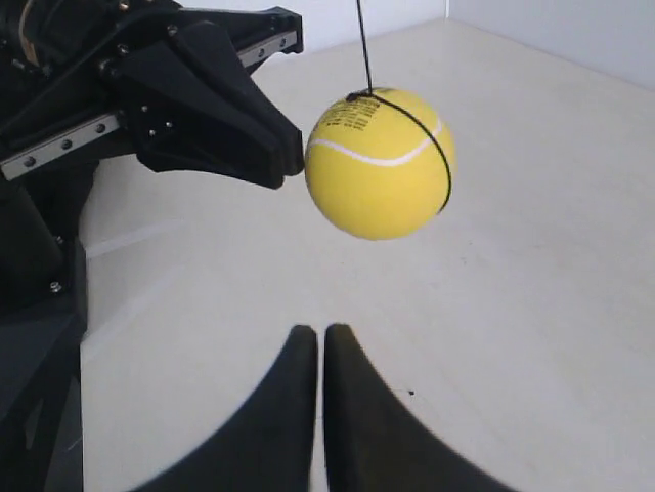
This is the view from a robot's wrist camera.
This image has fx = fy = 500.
Prompt: Range to the point at (597, 390)?
Response: Depth: 31.8cm.

Prompt: Locate a ball and estimate the distance from the camera (cm). (Use "None" if it's out of view.)
Response: (382, 164), 16.2cm

Prompt: Between the point at (81, 462) and the point at (58, 251), how far is it?
Response: Approximately 18.3cm.

